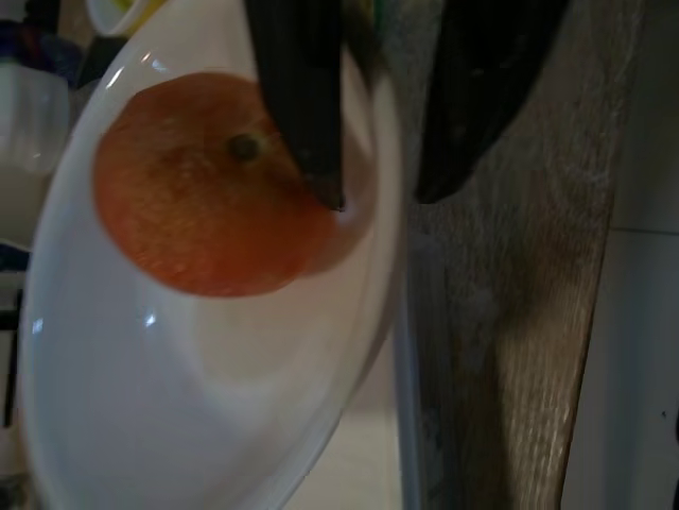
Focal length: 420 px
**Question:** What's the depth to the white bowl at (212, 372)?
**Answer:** 16.1 centimetres.

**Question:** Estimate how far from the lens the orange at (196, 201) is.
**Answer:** 9.9 centimetres.

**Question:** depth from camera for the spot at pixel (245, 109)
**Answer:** 10.0 centimetres.

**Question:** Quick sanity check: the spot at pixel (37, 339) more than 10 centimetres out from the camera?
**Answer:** Yes.

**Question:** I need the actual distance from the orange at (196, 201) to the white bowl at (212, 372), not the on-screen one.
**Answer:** 8.5 centimetres.

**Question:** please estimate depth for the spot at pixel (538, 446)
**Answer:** 16.4 centimetres.

